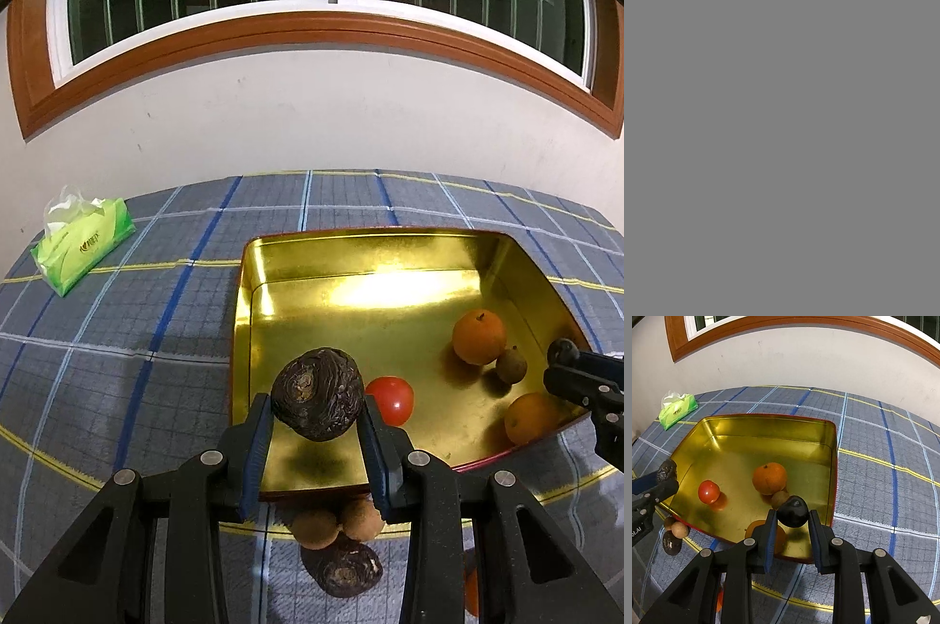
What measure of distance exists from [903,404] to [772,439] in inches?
20.76

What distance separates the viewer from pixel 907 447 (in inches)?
8.74

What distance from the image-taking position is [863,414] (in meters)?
0.287

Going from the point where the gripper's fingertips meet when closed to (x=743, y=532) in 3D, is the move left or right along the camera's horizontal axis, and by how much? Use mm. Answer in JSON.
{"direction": "left", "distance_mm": 58}

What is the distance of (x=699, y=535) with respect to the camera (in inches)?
6.04

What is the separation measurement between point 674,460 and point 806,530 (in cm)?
22.3

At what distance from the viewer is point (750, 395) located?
14.79 inches

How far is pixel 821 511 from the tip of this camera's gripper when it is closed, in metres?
0.052

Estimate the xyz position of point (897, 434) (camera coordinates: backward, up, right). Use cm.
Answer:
(-24.4, 8.0, 24.1)

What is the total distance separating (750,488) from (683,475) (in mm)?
133

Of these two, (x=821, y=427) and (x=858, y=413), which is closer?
(x=821, y=427)

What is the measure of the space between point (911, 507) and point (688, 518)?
326 mm

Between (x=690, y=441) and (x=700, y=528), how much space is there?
5.89 inches

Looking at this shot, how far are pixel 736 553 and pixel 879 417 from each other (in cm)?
37.4

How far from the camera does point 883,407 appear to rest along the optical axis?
31.4cm

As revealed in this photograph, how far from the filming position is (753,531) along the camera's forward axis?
0.088 m

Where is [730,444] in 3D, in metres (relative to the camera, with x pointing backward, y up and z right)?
(-0.247, 0.046, -0.100)

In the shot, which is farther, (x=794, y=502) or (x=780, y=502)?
(x=780, y=502)

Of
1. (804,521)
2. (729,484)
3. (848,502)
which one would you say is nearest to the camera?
(804,521)

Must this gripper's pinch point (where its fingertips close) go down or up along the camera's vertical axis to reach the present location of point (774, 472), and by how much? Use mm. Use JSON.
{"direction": "up", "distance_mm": 40}

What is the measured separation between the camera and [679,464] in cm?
19.7

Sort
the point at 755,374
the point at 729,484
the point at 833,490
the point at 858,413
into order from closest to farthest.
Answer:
1. the point at 833,490
2. the point at 729,484
3. the point at 858,413
4. the point at 755,374

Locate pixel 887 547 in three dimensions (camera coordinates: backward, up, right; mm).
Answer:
(-125, -93, 122)

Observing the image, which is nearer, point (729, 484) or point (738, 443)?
point (729, 484)

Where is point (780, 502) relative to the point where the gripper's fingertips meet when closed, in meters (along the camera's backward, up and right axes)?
(-0.022, 0.009, -0.013)

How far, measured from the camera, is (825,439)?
0.215 metres

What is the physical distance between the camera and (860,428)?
0.256m
